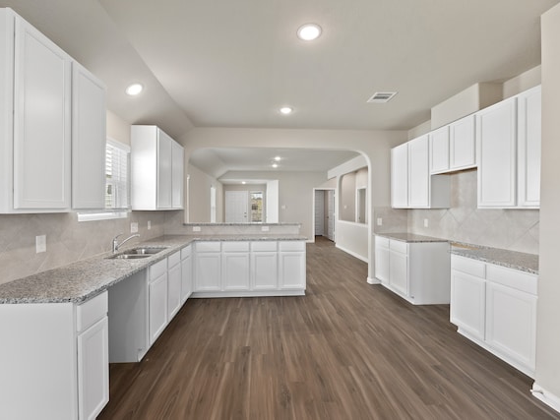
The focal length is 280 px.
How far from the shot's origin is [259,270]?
4.10m

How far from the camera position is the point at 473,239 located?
11.5 feet

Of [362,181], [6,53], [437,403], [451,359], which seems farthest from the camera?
[362,181]

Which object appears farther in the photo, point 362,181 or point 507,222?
point 362,181

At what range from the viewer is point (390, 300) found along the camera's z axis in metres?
4.07

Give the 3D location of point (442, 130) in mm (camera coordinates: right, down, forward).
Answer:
(2020, -995, 3565)

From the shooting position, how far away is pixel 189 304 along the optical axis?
3837 mm

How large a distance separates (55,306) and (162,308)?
1474 millimetres

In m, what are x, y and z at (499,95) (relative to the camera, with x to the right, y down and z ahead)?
(2.37, -1.24, 3.11)

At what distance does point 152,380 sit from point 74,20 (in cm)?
259

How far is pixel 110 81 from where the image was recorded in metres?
2.49

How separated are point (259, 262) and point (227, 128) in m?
2.25

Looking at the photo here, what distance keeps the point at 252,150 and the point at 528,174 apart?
510 cm

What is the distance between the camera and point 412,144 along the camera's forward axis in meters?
4.22

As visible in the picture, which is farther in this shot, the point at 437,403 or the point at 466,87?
the point at 466,87

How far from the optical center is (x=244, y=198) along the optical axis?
12505 mm

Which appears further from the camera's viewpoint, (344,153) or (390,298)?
(344,153)

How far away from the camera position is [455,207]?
3840 millimetres

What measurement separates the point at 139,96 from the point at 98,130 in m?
1.10

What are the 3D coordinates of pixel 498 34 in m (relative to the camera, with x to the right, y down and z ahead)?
(1.72, -1.38, 2.27)

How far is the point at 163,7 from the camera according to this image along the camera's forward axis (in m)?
1.90

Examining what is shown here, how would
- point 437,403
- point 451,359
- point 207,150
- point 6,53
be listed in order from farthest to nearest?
point 207,150 → point 451,359 → point 437,403 → point 6,53

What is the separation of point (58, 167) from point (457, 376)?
10.5 feet
